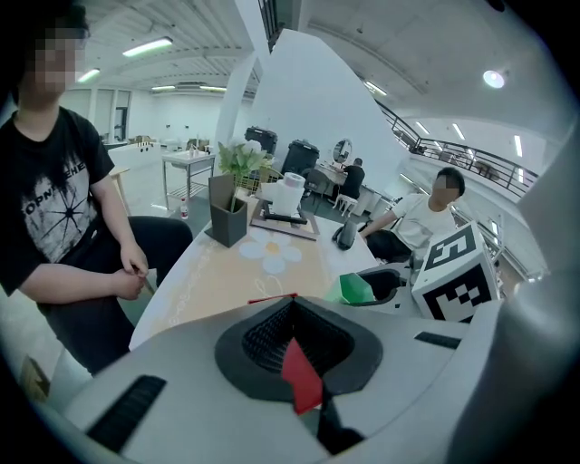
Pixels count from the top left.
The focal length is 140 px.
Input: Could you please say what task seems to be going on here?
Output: Using a gripper at a table
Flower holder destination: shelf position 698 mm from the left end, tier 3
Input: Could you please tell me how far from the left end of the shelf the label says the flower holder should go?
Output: The label says it should go 698 mm from the left end.
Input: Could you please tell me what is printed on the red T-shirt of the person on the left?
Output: The T-shirt is black, not red.
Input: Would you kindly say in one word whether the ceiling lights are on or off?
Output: On
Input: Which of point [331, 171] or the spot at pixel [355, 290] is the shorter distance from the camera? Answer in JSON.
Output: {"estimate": "spot at pixel [355, 290]"}
